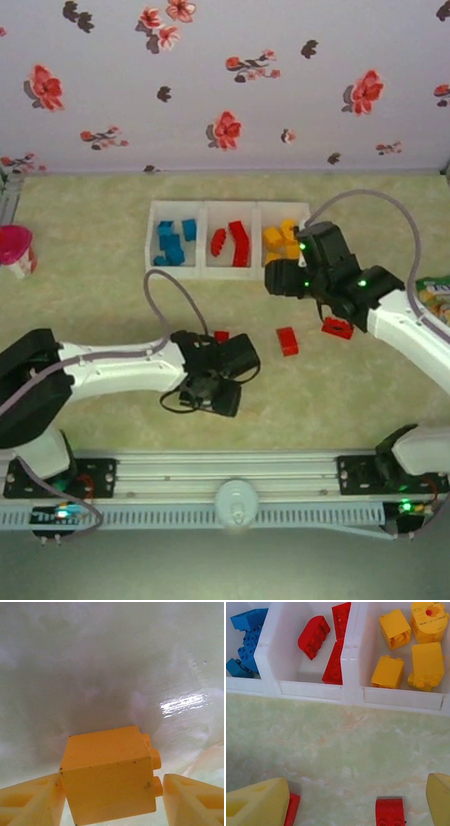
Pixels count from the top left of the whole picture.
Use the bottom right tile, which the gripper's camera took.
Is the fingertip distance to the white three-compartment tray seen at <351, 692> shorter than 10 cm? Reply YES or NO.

NO

